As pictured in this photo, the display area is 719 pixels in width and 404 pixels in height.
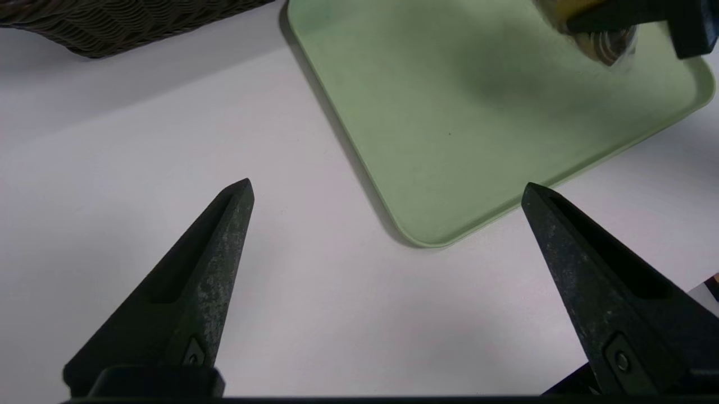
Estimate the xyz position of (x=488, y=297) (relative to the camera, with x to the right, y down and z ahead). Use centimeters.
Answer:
(10.9, 7.8, 30.3)

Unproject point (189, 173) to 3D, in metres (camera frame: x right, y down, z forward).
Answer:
(-0.138, -0.025, 0.293)

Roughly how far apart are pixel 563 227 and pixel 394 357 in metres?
0.218

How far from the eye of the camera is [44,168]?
0.914ft

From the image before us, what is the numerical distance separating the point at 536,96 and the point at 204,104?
30.8cm

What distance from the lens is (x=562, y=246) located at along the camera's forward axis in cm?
9.9

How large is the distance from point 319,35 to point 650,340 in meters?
0.335

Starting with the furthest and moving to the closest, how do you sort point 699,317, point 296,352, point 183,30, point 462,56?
point 462,56, point 183,30, point 296,352, point 699,317

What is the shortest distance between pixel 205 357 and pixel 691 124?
488 mm

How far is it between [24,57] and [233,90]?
16.8 centimetres

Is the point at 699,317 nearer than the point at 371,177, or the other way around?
the point at 699,317

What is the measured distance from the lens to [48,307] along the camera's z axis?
258 millimetres

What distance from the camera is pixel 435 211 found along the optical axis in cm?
31.2

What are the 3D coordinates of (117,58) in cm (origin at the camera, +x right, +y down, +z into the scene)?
(-20.6, -12.5, 30.6)

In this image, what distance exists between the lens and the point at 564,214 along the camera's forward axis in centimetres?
10.3

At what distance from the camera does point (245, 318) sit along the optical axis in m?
0.274

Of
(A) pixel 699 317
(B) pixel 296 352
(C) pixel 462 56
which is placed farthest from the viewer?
(C) pixel 462 56

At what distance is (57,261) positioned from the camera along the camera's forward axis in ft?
0.871

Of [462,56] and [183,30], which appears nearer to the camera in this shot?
[183,30]

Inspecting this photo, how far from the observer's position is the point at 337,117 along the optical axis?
0.321 metres

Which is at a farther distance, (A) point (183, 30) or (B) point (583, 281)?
(A) point (183, 30)

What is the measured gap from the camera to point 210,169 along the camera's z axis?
29.6 cm

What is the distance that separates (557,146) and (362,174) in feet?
0.623
